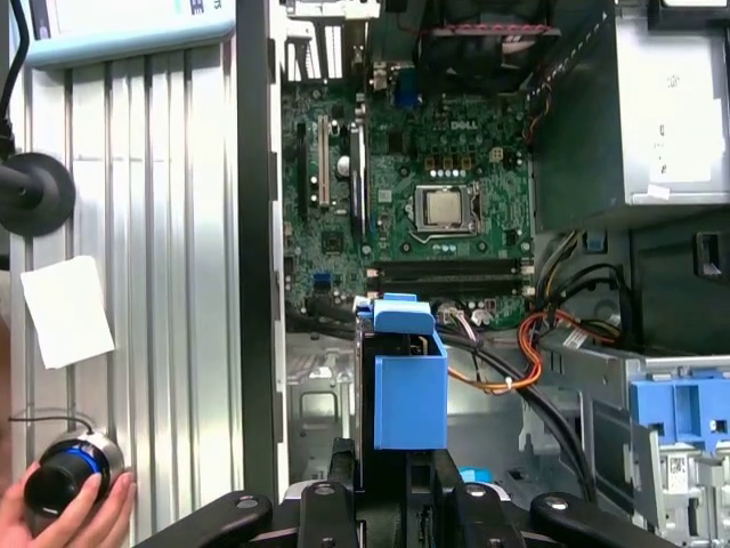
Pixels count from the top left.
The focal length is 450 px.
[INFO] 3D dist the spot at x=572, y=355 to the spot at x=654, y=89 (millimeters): 203
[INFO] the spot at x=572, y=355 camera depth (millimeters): 363
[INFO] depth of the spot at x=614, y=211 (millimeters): 333
